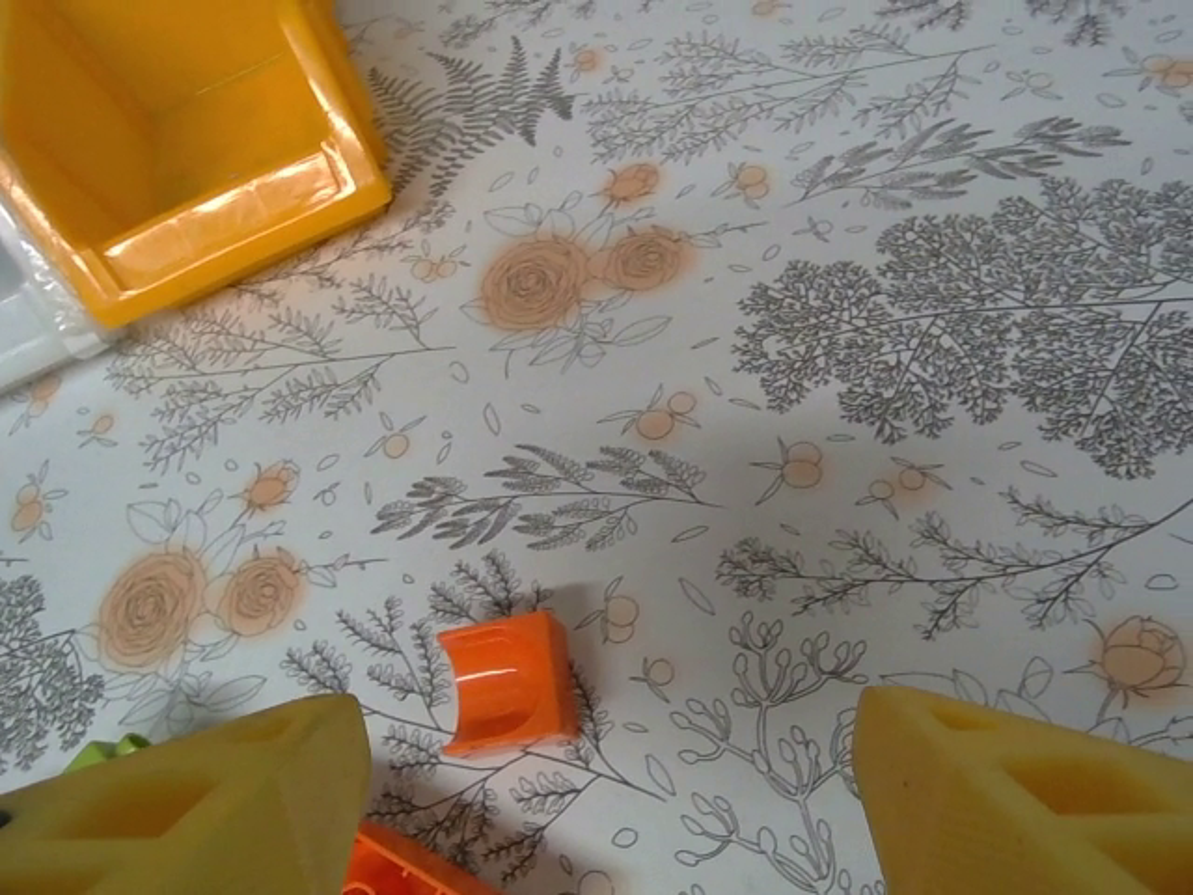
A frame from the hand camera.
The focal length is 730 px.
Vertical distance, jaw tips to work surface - 11 cm.
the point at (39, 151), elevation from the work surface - 6 cm.
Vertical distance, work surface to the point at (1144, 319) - 0 cm.
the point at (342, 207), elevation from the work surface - 3 cm.
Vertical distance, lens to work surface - 20 cm.
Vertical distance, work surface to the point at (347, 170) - 4 cm.
